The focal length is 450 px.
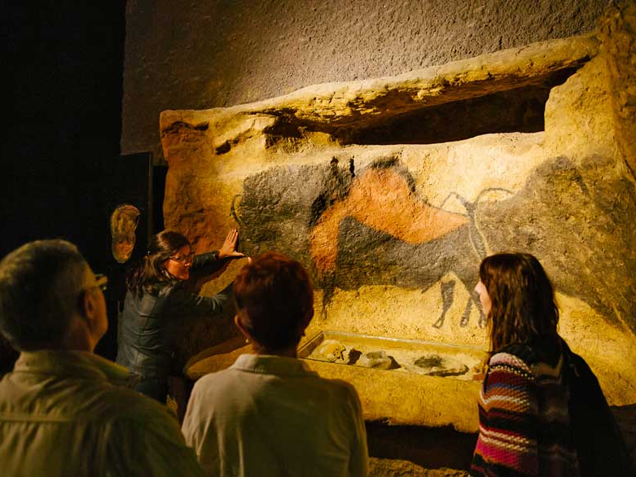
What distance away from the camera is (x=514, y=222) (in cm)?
236

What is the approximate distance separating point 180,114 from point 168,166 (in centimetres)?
37

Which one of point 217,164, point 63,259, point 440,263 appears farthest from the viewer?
point 217,164

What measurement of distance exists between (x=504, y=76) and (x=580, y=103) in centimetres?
40

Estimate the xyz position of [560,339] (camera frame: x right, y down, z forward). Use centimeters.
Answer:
(64, 27, 117)

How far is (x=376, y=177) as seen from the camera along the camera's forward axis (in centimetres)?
277

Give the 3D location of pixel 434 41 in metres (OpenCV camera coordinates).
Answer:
(0.73, -1.23, 2.79)

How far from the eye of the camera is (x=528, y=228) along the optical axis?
2.33 meters

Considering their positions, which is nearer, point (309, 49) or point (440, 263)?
point (440, 263)

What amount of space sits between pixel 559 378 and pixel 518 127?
200 cm

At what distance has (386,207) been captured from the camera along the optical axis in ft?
9.04

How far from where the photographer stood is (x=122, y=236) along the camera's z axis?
10.1 ft

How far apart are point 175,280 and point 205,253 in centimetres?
67

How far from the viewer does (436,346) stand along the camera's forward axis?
8.09ft

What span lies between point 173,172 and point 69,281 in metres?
2.49

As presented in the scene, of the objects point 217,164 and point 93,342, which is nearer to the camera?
point 93,342

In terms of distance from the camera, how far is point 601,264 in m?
2.10

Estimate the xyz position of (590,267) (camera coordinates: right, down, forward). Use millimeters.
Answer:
(1332, 141, 2145)

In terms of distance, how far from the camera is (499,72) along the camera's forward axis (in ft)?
7.59

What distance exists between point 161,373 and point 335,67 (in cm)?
223

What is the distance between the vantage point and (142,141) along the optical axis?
3726 mm

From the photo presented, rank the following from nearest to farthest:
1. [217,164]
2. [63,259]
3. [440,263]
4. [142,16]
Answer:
1. [63,259]
2. [440,263]
3. [217,164]
4. [142,16]
